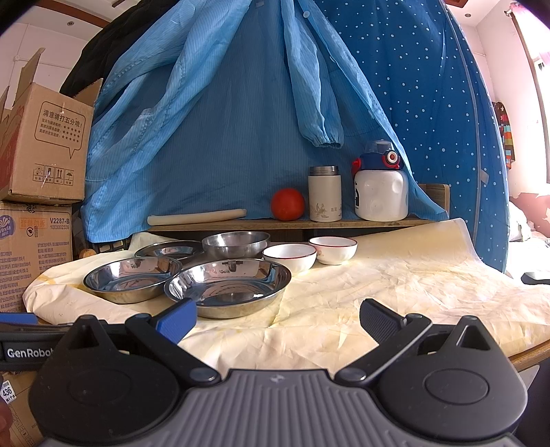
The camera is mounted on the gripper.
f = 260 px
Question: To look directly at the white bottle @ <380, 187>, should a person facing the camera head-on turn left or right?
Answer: left

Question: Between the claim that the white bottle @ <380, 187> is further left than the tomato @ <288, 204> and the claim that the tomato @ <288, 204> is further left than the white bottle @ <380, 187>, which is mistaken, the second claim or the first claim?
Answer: the first claim

